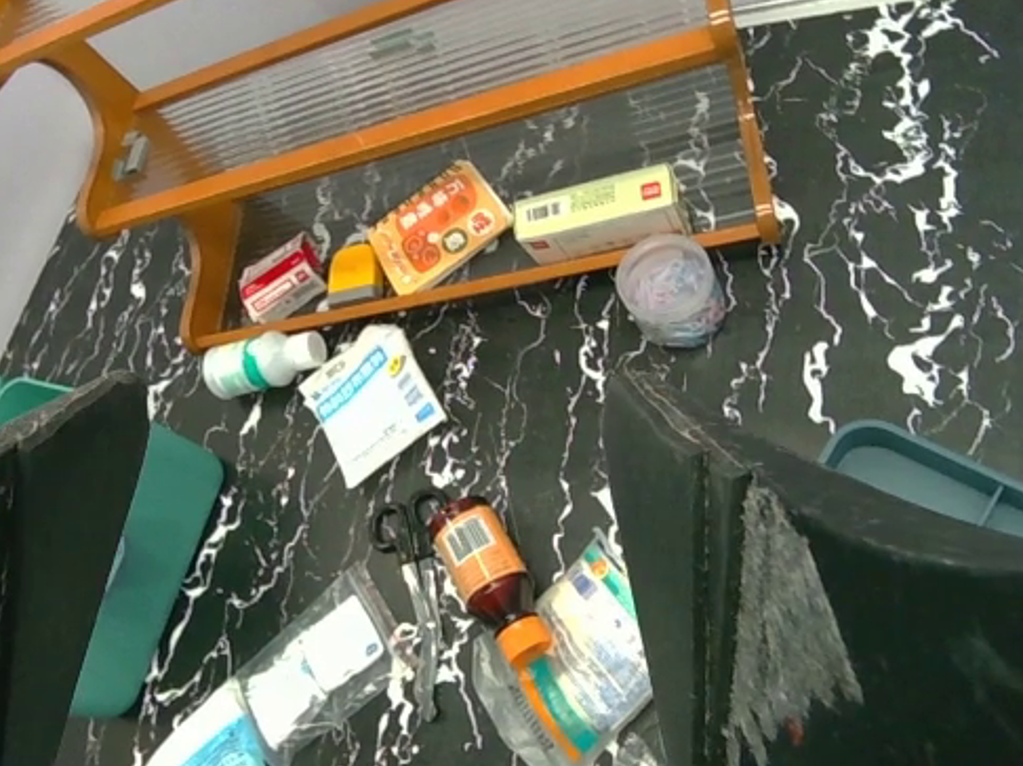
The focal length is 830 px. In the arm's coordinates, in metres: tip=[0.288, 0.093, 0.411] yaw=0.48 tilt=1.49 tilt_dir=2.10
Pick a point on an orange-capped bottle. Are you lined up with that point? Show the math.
Orange-capped bottle: pixel (489, 573)
Going straight down, the gripper lands at: (742, 687)
Error right in the picture ≈ -0.123 m
Error up in the picture ≈ 0.066 m
Picture right, in the arm's axes = (cos(yaw), sin(yaw)) = (cos(0.48), sin(0.48)) = (0.887, 0.462)
Picture up, in the arm's axes = (-sin(yaw), cos(yaw)) = (-0.462, 0.887)
Move = error right · picture right + error up · picture up = -0.123 · (0.887, 0.462) + 0.066 · (-0.462, 0.887) = (-0.140, 0.002) m
New position = tip + move = (0.288, 0.093) + (-0.140, 0.002) = (0.148, 0.095) m
Distance to move = √((-0.140)² + 0.002²) = 0.140 m
Lined up (within 0.02 m)? 0.140 ≥ 0.02, so no
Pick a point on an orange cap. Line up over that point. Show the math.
Orange cap: pixel (527, 636)
Going straight down, the gripper lands at: (742, 687)
Error right in the picture ≈ -0.105 m
Error up in the picture ≈ 0.031 m
Picture right, in the arm's axes = (cos(yaw), sin(yaw)) = (cos(0.48), sin(0.48)) = (0.887, 0.462)
Picture up, in the arm's axes = (-sin(yaw), cos(yaw)) = (-0.462, 0.887)
Move = error right · picture right + error up · picture up = -0.105 · (0.887, 0.462) + 0.031 · (-0.462, 0.887) = (-0.107, -0.021) m
New position = tip + move = (0.288, 0.093) + (-0.107, -0.021) = (0.181, 0.072) m
Distance to move = √((-0.107)² + (-0.021)²) = 0.109 m
Lined up before moving (within 0.02 m)? 0.109 ≥ 0.02, so no
